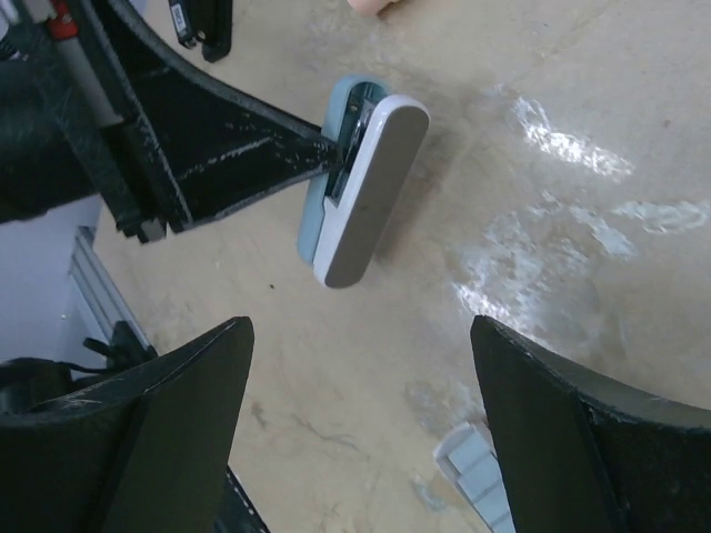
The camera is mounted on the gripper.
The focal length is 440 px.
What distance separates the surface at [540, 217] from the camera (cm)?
20.7 cm
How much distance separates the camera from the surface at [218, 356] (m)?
0.115 m
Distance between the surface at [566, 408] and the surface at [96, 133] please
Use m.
0.168 m
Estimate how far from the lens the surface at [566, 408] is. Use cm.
8.0 cm
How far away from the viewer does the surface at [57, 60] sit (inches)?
5.5 in
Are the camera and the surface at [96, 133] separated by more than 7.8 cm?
yes
